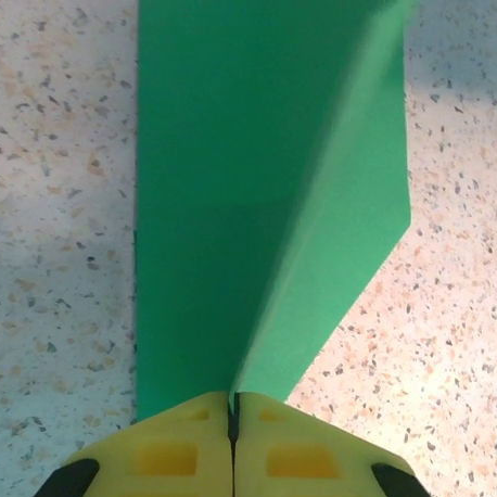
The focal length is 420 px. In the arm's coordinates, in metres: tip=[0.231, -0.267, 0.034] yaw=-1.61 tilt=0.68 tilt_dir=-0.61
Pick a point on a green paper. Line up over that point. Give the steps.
Green paper: pixel (274, 203)
Where the gripper would land: (199, 391)
Gap right in the image ≈ 0.023 m
Gap up in the image ≈ 0.055 m
Image right, in the arm's axes = (cos(yaw), sin(yaw)) = (cos(-1.61), sin(-1.61)) = (-0.039, -0.999)
Image up, in the arm's axes = (-sin(yaw), cos(yaw)) = (0.999, -0.039)
Move = gap right × image right + gap up × image up = 0.023 × (-0.039, -0.999) + 0.055 × (0.999, -0.039) = (0.054, -0.025) m
Target = tip + move = (0.231, -0.267) + (0.054, -0.025) = (0.285, -0.292) m
Length of the move = √(0.054² + (-0.025)²) = 0.060 m
Lined up before moving (within 0.02 m)? 0.060 ≥ 0.02, so no
